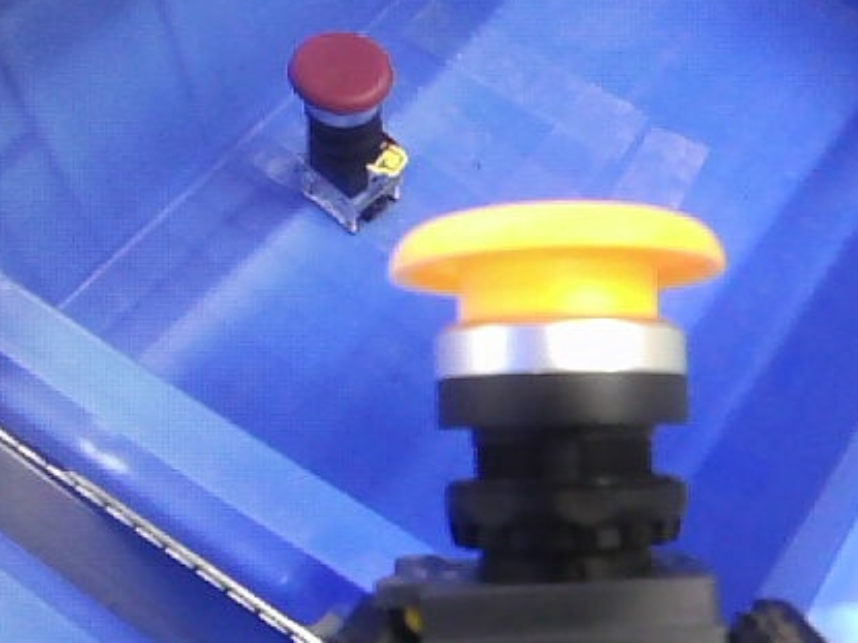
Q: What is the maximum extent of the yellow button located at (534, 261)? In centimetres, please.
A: 3.9 cm
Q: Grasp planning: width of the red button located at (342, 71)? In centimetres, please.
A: 3.8 cm
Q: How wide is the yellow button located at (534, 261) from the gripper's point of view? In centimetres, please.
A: 1.3 cm
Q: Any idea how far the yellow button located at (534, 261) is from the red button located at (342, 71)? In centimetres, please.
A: 30.4 cm
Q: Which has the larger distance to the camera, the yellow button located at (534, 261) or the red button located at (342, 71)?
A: the red button
